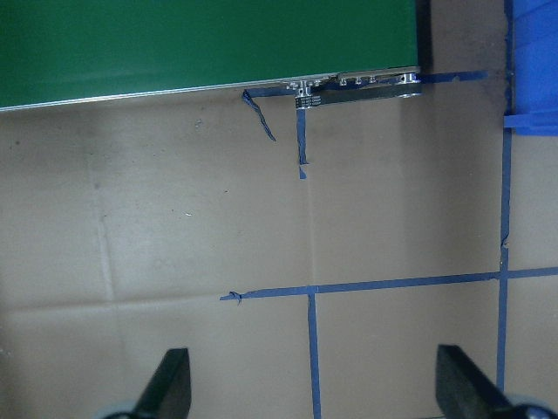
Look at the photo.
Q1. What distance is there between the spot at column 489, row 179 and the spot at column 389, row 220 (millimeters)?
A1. roughly 126 mm

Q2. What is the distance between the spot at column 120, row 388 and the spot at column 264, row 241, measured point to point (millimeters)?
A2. Looks like 272 mm.

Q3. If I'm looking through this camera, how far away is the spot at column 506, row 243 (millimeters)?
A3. It's 492 mm away.

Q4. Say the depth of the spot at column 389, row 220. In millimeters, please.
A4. 486 mm.

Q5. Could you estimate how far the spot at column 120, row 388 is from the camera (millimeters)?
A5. Estimated at 524 mm.

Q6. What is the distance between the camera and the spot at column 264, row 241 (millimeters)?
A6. Roughly 490 mm.

